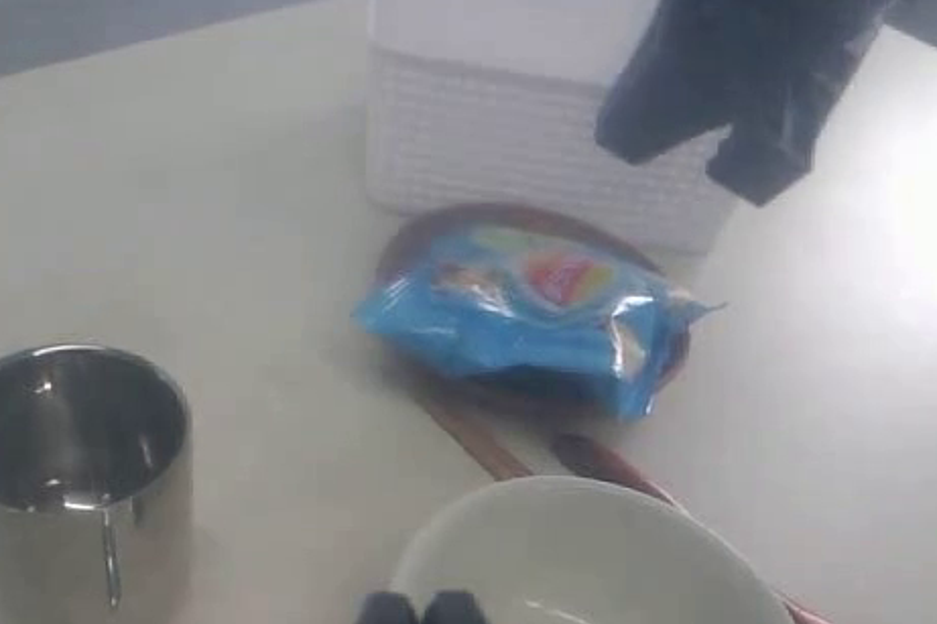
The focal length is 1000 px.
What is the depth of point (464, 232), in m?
0.491
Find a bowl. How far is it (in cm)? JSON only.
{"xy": [631, 616], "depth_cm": 36.6}
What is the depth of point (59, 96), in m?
0.616
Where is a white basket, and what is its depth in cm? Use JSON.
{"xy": [468, 127], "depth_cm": 53.0}
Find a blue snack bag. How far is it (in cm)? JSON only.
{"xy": [541, 312], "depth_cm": 43.4}
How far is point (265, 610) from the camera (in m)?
0.371
